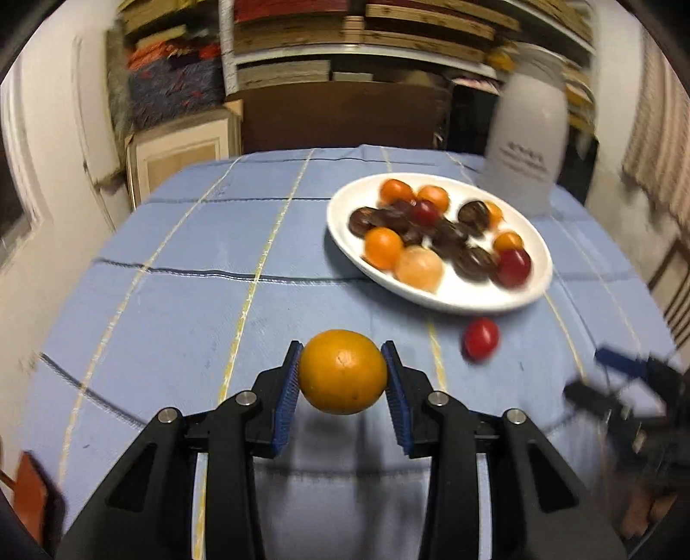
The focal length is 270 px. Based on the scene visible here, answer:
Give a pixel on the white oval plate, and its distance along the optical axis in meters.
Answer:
[435, 297], 0.181 meters

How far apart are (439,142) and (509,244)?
1.00m

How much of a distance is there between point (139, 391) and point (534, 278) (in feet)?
1.24

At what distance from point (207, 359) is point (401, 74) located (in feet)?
4.10

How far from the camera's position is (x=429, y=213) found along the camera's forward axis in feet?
0.88

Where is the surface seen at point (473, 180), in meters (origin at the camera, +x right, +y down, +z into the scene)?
(0.256, -0.200, 0.439)

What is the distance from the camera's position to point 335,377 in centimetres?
9.3

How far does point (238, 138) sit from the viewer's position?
0.93m

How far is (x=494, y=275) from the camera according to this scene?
0.23 m

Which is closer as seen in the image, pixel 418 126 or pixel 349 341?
pixel 349 341

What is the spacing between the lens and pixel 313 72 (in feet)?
2.77

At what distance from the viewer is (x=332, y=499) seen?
0.12 meters

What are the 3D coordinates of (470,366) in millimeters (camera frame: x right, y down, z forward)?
(100, 64, 181)

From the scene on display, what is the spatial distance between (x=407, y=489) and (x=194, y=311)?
0.22m

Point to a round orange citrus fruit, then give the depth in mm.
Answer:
(343, 371), 93 mm

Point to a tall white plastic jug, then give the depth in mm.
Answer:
[528,142], 286 mm

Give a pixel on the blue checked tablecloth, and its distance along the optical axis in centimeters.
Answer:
(181, 310), 21.9 centimeters

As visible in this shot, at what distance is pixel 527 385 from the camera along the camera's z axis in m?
0.16

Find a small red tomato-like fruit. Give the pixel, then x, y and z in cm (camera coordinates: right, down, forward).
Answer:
(481, 338), at (10.3, 4.0, 17.3)

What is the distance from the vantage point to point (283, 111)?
91.1cm

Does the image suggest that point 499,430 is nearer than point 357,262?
Yes

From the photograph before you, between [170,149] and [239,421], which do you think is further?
[170,149]
